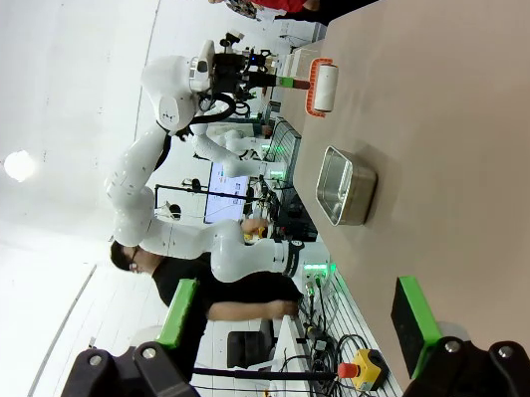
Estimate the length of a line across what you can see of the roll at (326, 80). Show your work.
True size ≈ 10.8 cm
Endpoints: (321, 110), (329, 63)
Size in pixels = √((329 − 321)² + (110 − 63)²) = 48 px
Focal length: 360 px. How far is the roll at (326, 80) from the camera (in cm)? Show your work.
Distance from the camera = focal length × true size / size in pixels = 360 × 10.8 / 48 = 81.0 cm
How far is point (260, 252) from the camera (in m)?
1.145
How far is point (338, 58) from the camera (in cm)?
100.0
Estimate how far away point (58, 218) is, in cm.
361.7
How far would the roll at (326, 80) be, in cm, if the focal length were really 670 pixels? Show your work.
Distance from the camera = focal length × true size / size in pixels = 670 × 10.8 / 48 = 150.8 cm
